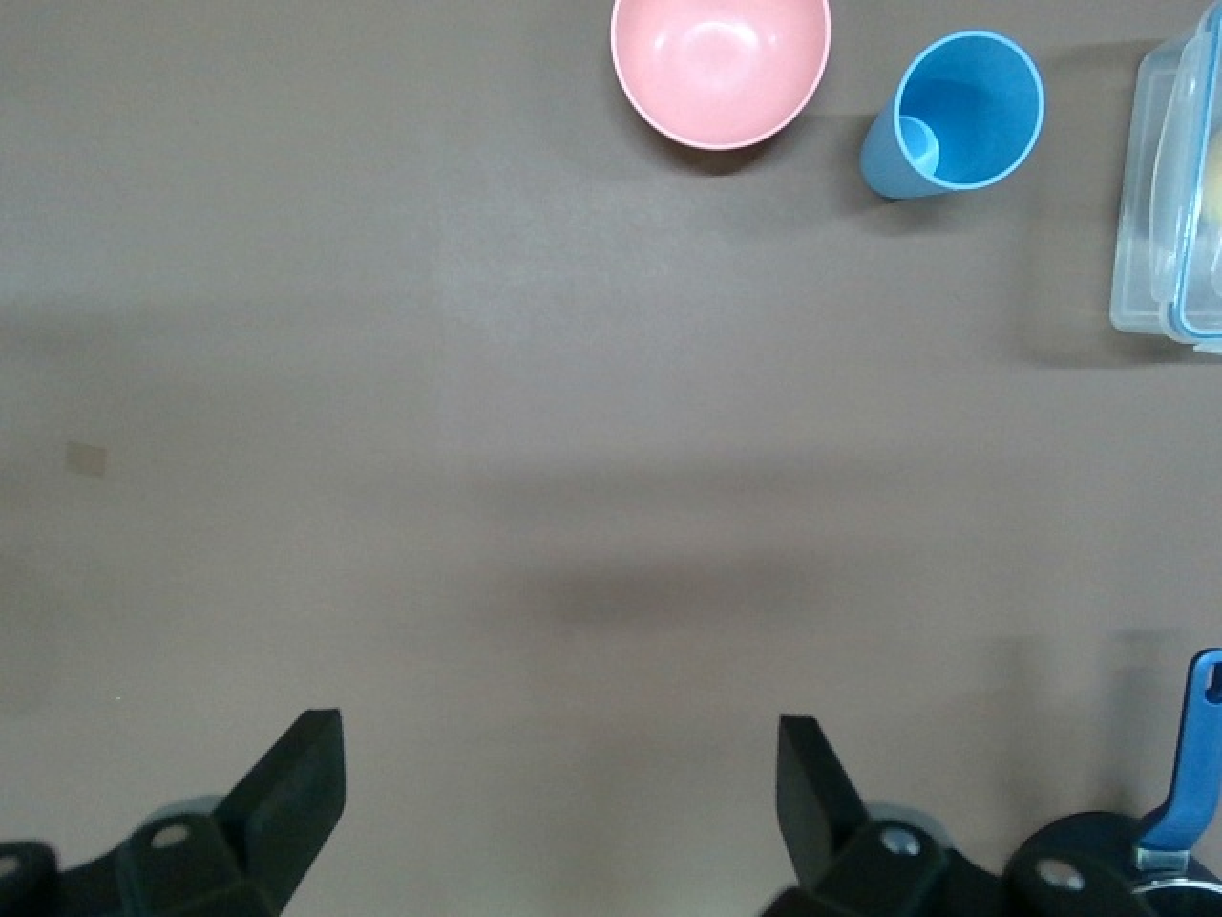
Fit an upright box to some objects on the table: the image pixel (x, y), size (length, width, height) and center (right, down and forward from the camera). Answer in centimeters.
- blue plastic cup: [969, 109], [8.6, 8.1, 10.5], [20.0, -20.3, 45.9] cm

